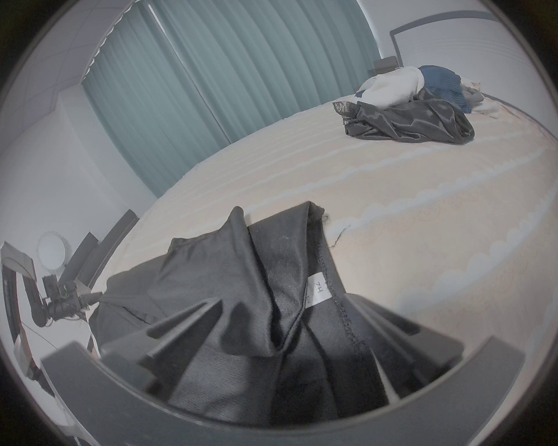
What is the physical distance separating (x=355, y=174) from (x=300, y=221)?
0.110 metres

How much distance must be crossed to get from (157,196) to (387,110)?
2851 millimetres

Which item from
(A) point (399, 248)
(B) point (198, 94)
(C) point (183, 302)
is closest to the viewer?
(A) point (399, 248)

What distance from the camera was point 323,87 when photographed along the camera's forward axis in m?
1.036

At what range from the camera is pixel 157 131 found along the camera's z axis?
1320 mm

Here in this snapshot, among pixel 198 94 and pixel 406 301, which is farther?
pixel 198 94

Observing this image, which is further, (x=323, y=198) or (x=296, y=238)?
(x=323, y=198)

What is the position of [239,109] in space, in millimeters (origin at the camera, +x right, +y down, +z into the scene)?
(-372, -1086, 1208)

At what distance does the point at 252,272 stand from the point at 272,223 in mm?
45

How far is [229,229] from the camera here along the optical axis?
16.6 centimetres

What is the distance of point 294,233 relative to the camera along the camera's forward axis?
11.4 cm

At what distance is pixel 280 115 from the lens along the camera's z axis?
1.241 metres

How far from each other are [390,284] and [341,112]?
1.002 ft

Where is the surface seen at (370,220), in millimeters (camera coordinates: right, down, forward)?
(79, -2, 118)

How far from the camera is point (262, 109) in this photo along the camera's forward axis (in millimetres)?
1210

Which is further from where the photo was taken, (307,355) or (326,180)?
(326,180)

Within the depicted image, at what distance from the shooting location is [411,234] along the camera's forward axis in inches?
3.60

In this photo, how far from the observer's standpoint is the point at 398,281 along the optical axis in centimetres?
7.6

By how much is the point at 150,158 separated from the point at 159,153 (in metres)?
0.203

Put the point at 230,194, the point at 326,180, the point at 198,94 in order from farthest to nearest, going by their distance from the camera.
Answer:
the point at 198,94
the point at 230,194
the point at 326,180

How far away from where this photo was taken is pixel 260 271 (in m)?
0.116

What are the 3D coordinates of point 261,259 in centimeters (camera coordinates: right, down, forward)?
(-1.4, 3.0, 12.2)

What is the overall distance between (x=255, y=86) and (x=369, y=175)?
1.510 m
